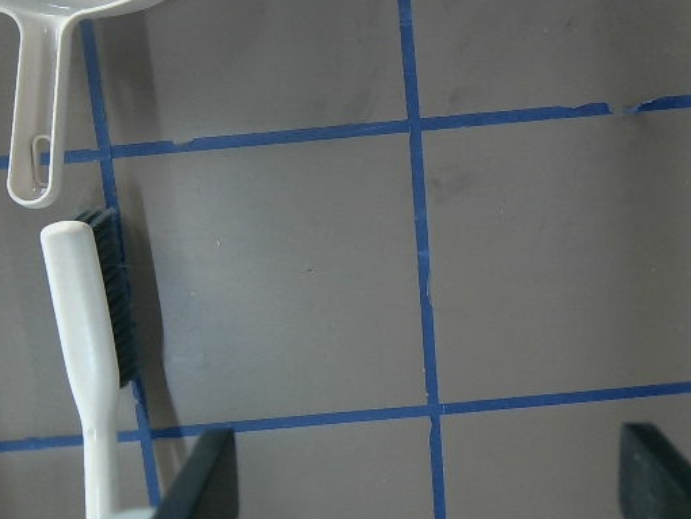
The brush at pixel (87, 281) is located 14.3 in from the end effector's fingertips.
